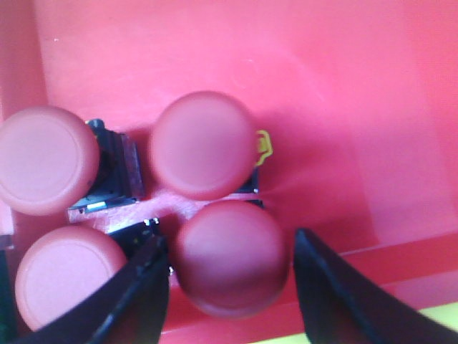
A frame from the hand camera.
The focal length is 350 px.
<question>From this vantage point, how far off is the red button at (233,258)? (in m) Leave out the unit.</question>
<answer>0.113</answer>
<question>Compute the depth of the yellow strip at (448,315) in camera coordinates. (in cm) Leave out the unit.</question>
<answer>18.5</answer>
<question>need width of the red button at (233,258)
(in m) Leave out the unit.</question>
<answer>0.037</answer>
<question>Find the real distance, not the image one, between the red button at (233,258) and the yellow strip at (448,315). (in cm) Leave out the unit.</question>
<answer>14.4</answer>
